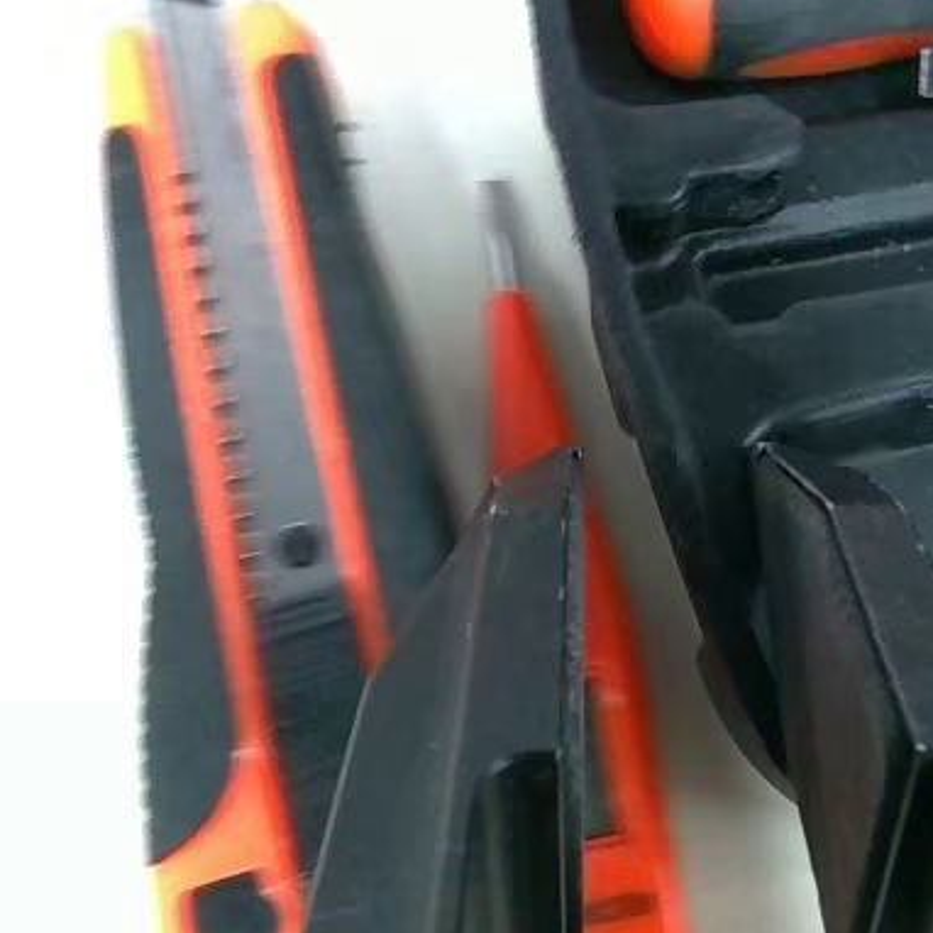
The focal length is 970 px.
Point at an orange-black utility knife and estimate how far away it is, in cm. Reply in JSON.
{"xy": [294, 501], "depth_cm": 10.7}
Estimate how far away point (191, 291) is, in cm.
11.5
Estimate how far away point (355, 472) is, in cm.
10.8
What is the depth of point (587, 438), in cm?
12.6
